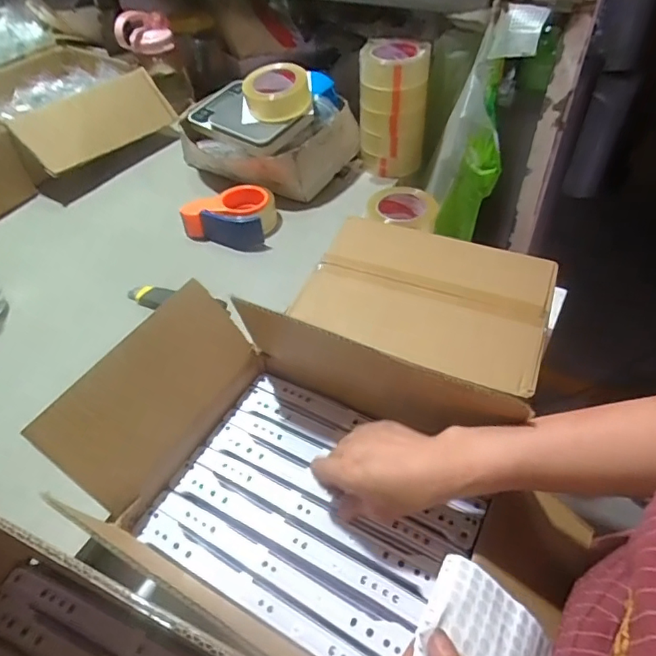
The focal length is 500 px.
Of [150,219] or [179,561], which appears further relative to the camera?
[150,219]

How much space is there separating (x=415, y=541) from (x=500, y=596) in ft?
0.318

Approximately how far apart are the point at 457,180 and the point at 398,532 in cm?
56.5

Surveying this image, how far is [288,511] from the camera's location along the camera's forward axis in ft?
1.673

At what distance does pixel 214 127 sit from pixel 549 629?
86.3cm

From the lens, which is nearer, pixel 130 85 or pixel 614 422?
pixel 614 422

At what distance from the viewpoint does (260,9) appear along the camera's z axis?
1.262 metres

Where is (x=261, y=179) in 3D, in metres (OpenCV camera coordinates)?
(-0.115, -0.259, 0.874)

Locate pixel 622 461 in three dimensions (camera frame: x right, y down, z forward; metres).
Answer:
(0.226, 0.102, 0.385)

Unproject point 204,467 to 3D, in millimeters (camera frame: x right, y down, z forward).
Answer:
(-134, 151, 545)

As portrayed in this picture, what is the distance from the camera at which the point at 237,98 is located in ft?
3.085

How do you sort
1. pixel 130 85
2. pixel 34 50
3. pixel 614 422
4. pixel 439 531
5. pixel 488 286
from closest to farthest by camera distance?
pixel 614 422, pixel 439 531, pixel 488 286, pixel 130 85, pixel 34 50

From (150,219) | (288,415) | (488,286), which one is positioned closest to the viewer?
(288,415)

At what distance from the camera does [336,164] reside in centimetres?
92.1

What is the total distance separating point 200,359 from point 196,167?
56.6cm

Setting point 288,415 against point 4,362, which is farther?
point 4,362

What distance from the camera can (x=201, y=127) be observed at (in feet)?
2.995

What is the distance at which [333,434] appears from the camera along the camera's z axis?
566 millimetres

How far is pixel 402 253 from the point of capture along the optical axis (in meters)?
0.719

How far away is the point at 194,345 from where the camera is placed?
551 mm

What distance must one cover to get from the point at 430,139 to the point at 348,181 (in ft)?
0.579

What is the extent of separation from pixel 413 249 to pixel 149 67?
0.836m

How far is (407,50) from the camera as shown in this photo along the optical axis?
2.815 ft
